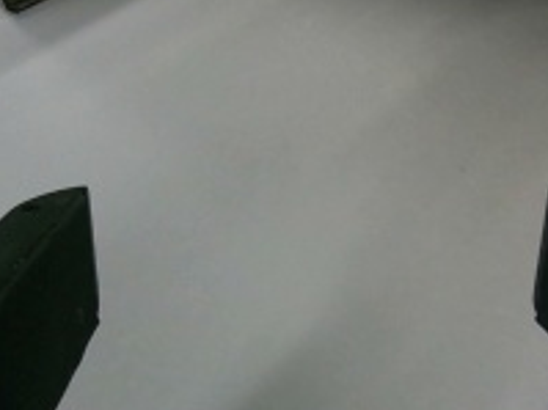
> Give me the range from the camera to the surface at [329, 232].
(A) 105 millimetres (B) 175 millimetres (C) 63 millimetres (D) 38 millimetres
(B)
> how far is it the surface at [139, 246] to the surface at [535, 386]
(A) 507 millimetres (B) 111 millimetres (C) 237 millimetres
(B)
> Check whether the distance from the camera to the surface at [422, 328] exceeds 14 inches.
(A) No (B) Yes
(A)
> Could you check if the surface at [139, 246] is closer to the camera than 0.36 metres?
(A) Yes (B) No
(A)
